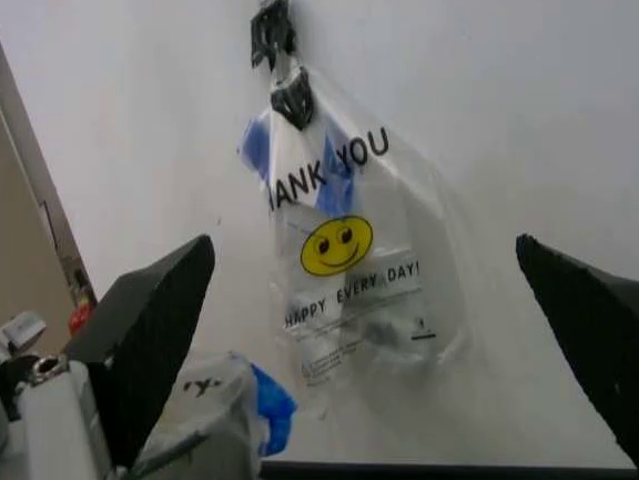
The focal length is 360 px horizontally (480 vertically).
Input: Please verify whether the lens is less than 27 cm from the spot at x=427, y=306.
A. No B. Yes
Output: A
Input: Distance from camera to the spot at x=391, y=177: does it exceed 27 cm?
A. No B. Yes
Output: B
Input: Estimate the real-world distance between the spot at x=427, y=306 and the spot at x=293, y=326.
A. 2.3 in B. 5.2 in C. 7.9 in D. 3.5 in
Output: C
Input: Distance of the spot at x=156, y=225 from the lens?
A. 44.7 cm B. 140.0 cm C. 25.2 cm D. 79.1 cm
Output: D
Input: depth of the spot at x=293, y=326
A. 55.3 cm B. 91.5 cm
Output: A
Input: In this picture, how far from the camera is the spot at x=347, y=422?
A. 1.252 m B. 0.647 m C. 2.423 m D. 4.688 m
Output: B
